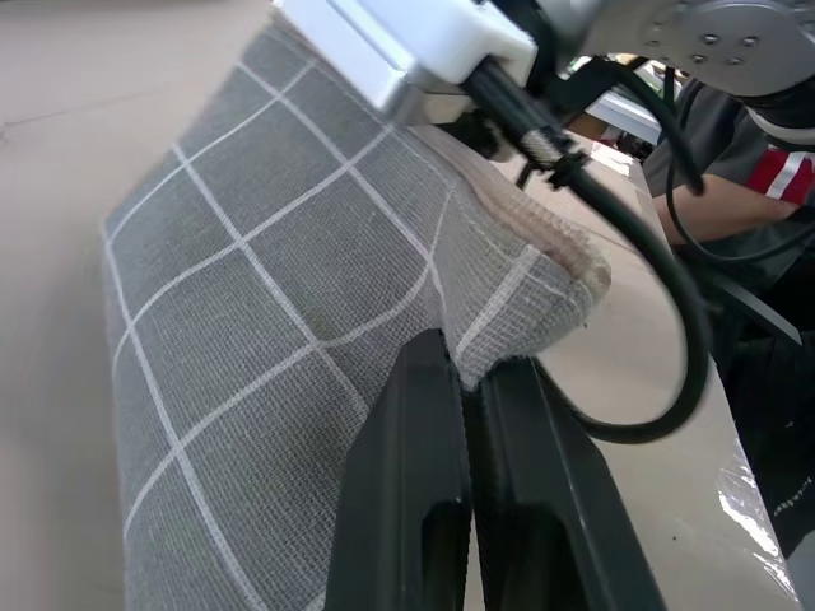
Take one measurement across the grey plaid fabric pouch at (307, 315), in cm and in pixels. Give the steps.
Real size: about 11.3 cm
Opposite edges: (125, 540), (450, 141)
Size in pixels = sqrt((450 - 125)^2 + (540 - 141)^2) = 515 px
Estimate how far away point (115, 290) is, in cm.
15.5
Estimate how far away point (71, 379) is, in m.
0.138
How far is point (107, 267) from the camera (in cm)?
16.7
